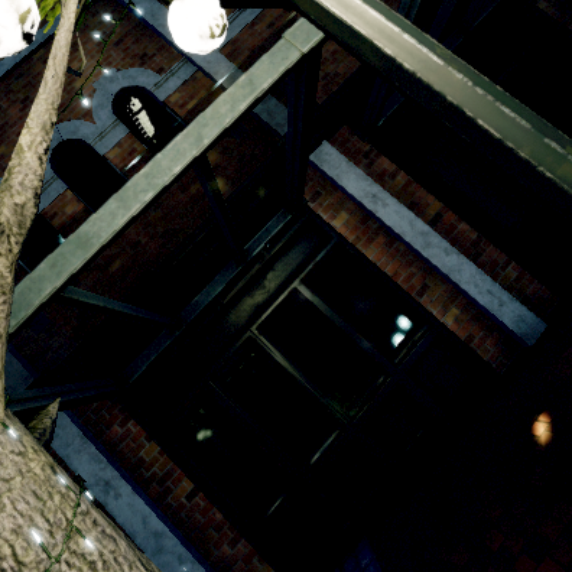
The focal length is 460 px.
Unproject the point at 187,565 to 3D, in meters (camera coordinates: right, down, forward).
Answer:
(-0.92, 2.55, 4.60)

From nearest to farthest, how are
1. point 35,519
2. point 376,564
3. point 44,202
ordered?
point 35,519 → point 376,564 → point 44,202

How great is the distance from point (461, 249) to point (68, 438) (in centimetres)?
456

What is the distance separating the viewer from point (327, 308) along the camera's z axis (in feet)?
17.1

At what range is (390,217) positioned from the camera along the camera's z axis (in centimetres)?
507

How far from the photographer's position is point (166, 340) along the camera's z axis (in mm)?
4992

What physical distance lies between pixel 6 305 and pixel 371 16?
3.86ft

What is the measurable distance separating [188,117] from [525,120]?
4987 millimetres

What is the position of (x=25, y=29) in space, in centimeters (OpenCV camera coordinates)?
(-69, -68, 114)

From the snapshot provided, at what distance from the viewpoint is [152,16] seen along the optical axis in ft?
17.8

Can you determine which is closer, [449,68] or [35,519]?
[449,68]

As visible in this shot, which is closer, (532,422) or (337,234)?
(532,422)

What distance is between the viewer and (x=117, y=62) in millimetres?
5489

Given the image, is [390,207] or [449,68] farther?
[390,207]

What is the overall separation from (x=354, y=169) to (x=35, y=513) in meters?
4.63

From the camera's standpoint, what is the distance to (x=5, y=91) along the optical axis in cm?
543

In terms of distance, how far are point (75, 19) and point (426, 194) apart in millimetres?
4490

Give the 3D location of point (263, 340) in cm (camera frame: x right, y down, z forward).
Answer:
(-25, 55, 517)

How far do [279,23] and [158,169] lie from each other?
4.41m

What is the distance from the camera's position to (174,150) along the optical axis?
2.22 m

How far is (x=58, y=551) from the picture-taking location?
111cm

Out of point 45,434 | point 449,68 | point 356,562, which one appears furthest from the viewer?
point 356,562

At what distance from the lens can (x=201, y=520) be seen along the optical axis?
4.80 meters
